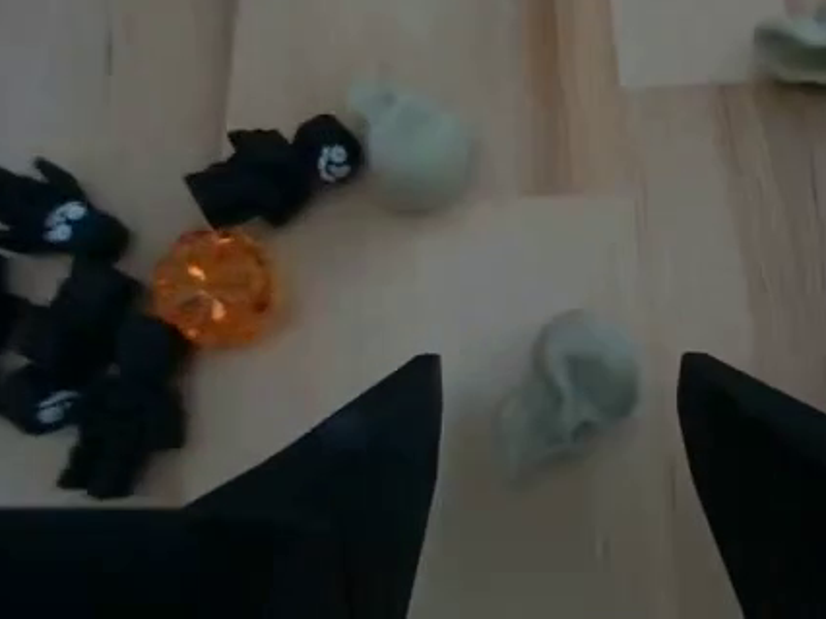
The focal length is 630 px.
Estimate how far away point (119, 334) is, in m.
0.123
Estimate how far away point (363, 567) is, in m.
0.067
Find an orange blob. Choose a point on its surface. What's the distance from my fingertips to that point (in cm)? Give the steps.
Where the fingertips would meet: at (554, 382), depth ≈ 10.9 cm
Orange blob: at (212, 286), depth ≈ 12.3 cm
Forward = object depth - fingertip depth = 12.3 - 10.9 = 1.4 cm
Right of the fingertips ≈ -6.6 cm
Down from the fingertips ≈ -1.6 cm
Total distance = √(forward² + right² + down²) = √(1.4² + (-6.6)² + (-1.6)²) = 6.9 cm
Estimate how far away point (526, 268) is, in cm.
13.4
